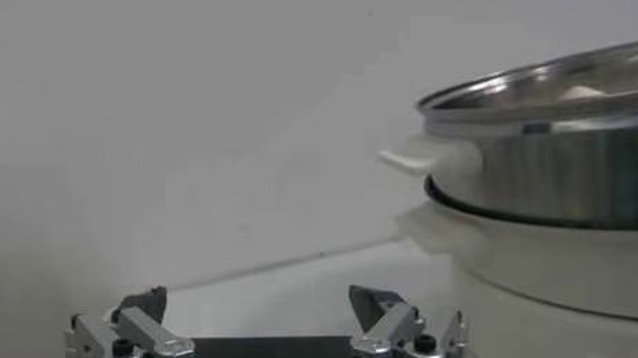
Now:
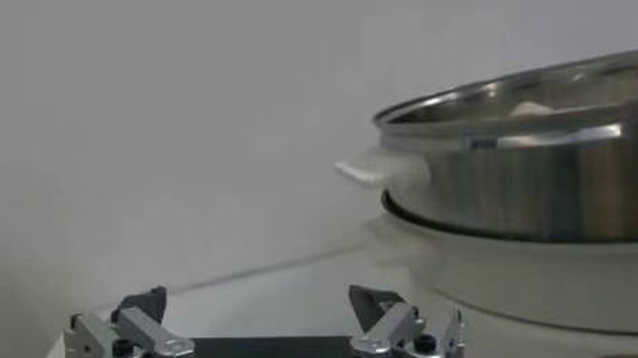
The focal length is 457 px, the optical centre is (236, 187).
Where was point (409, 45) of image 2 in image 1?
[447, 30]
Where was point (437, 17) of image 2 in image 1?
[477, 1]
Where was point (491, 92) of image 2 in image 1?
[541, 76]
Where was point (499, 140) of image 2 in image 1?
[554, 125]
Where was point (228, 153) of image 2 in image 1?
[261, 143]
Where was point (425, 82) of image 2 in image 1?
[463, 69]
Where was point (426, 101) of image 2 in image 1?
[472, 87]
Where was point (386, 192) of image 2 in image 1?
[429, 180]
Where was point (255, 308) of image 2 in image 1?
[291, 298]
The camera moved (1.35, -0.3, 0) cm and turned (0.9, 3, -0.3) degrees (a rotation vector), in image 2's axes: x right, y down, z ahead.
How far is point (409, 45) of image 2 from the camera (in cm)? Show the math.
Match in image 1: (447, 30)
Lens distortion: small
Corrected for the turn = (447, 30) rotated by (-0.9, -3, 0.3) degrees = (418, 42)
Shift in x = 418 - 409 = 9 px, too small to triangulate
Depth by eye ≈ 62.6 cm
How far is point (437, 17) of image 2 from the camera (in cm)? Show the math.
Match in image 1: (477, 1)
Lens distortion: small
Corrected for the turn = (477, 1) rotated by (-0.9, -3, 0.3) degrees = (447, 15)
Shift in x = 447 - 437 = 10 px
Pixels from centre = 447 - 236 = 211 px
Depth = (focal length · move right - pixels from centre · move ahead) / shift = (457 · 1.35 - 211 · 0) / 10 = (616.95 - 0) / 10 = 616.95 / 10 = 61.7 cm
